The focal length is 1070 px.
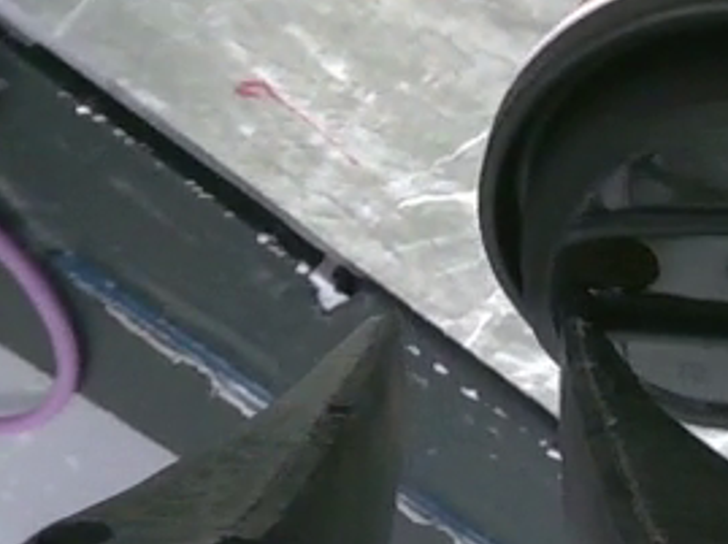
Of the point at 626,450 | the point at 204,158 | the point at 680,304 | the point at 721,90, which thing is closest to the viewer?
the point at 626,450

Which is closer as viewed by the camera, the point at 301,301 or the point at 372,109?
the point at 372,109

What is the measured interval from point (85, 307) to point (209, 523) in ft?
1.012

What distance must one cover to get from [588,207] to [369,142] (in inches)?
6.03

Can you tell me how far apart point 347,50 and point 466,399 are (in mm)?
133

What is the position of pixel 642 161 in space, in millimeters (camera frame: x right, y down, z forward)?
(41, -16, 151)

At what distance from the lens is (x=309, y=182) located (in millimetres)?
322

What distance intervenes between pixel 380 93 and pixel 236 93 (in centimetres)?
4.3

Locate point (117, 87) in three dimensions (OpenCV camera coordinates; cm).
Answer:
(-7.1, -5.4, 32.2)

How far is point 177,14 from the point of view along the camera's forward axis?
0.974 feet

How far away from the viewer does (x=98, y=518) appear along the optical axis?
85 mm

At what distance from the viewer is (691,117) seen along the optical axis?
0.145 meters

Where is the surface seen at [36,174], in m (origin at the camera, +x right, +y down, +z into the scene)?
(-0.101, -0.031, 0.349)

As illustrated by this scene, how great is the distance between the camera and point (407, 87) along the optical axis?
289 millimetres

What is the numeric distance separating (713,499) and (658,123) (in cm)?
7.7

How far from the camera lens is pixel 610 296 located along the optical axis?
17.2cm

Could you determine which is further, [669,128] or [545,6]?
[545,6]

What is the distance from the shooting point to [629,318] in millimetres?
172

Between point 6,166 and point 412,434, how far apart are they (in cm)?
16.0

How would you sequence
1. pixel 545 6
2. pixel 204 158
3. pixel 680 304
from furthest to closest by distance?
pixel 204 158
pixel 545 6
pixel 680 304

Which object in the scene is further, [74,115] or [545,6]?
[74,115]

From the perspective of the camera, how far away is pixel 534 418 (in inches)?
14.18

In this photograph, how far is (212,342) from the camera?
37.8 centimetres
